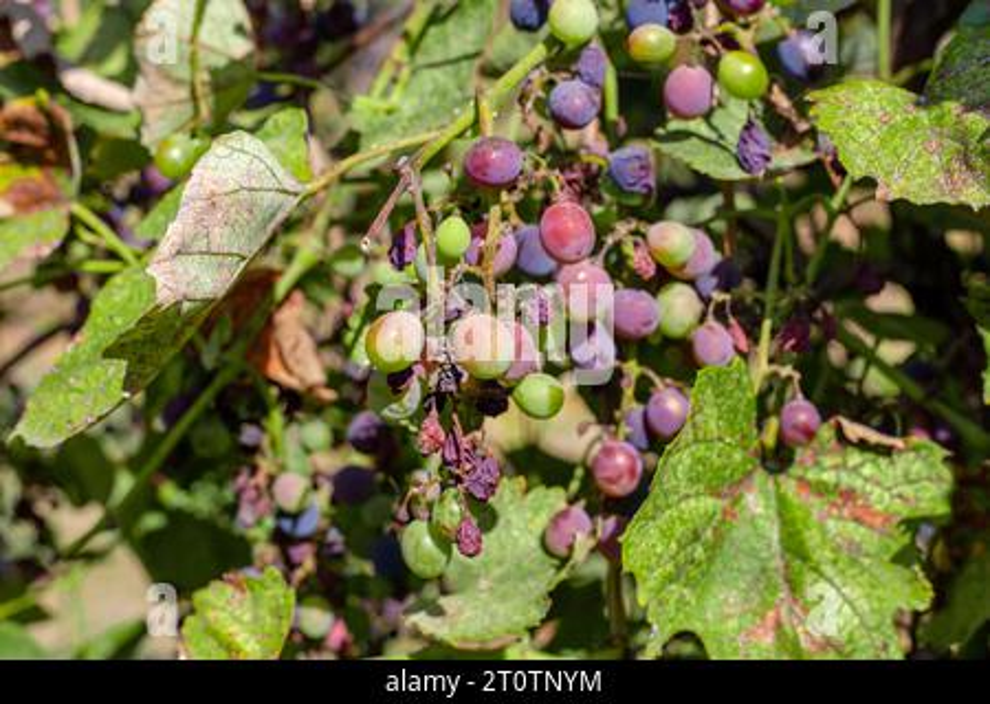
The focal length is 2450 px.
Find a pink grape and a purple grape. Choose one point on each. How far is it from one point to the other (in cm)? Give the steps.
Pink grape: pixel (566, 232), depth ≈ 60.0 cm
Purple grape: pixel (493, 161), depth ≈ 58.1 cm
Offset in the image plane ≈ 2.4 cm
Depth offset = 60.0 - 58.1 = 1.9 cm
Straight-line distance = √(offset in the image plane² + depth offset²) = √(2.4² + 1.9²) = 3.1 cm
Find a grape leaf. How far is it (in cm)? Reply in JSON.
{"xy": [779, 537], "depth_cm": 64.0}
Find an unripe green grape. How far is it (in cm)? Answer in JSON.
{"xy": [482, 346], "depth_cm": 56.7}
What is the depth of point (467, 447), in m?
0.582
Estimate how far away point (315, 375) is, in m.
0.726
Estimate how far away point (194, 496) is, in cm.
80.3
